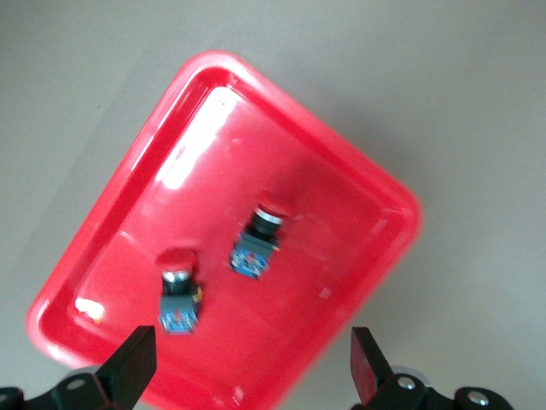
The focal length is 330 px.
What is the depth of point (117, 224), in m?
0.311
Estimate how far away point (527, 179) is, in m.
0.339
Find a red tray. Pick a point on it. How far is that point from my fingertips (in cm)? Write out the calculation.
Where the fingertips would meet: at (254, 333), depth ≈ 16.4 cm
Red tray: at (341, 248), depth ≈ 34.2 cm
Ahead = object depth - fingertip depth = 34.2 - 16.4 = 17.8 cm
Right of the fingertips ≈ 7.8 cm
Down from the fingertips ≈ -2.2 cm
Distance = √(ahead² + right² + down²) = √(17.8² + 7.8² + (-2.2)²) = 19.6 cm
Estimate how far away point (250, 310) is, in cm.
35.2
